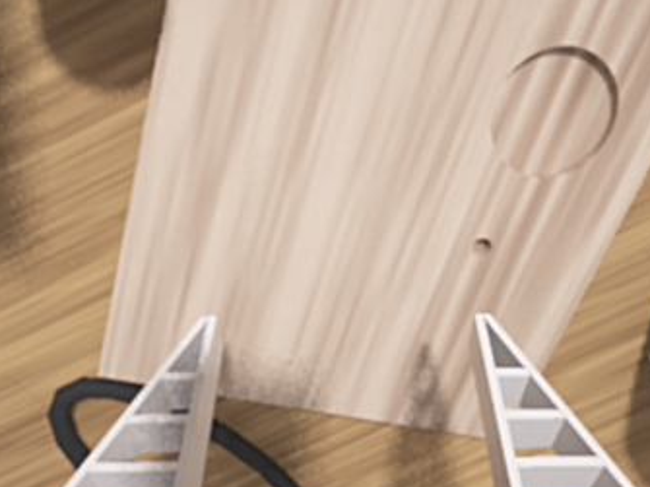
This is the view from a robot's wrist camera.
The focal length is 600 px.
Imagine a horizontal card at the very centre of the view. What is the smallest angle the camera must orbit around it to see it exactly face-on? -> 26°
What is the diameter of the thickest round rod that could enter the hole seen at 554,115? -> 36 mm
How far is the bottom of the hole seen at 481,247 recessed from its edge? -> 4 mm
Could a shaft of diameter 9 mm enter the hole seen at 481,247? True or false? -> False
